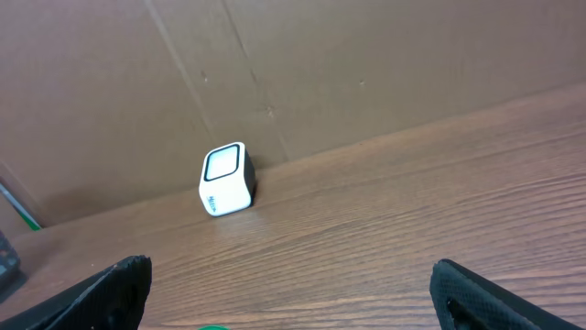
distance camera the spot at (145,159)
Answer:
28.5 in
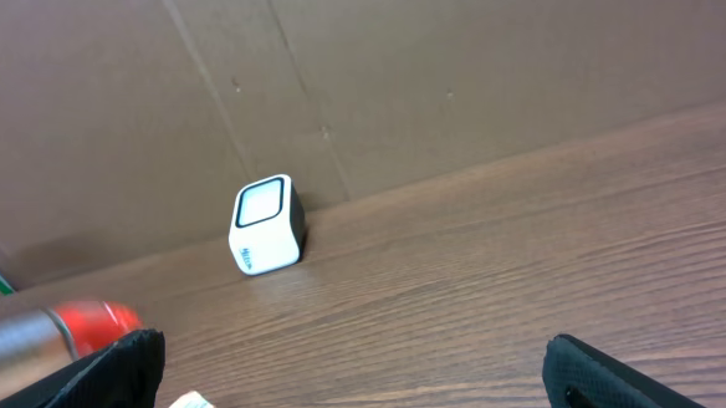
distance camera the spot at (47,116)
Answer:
26.3 in
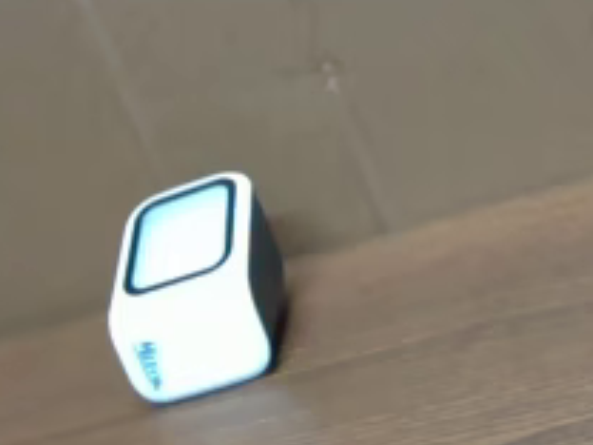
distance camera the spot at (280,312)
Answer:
23.1 in
